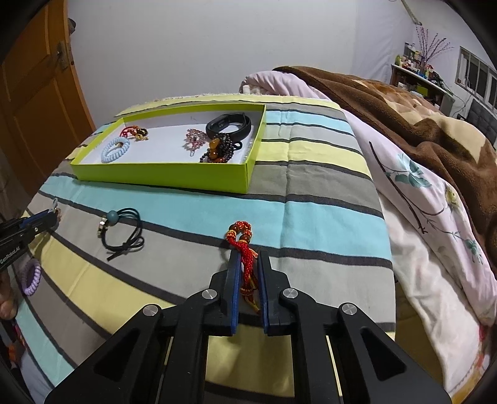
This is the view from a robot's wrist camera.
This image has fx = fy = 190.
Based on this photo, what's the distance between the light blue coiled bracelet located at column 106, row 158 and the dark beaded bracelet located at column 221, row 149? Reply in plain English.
My estimate is 19 cm.
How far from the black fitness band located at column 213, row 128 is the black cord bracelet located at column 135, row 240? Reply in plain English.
About 17 cm, straight-line.
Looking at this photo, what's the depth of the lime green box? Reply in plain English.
Its depth is about 18 cm.
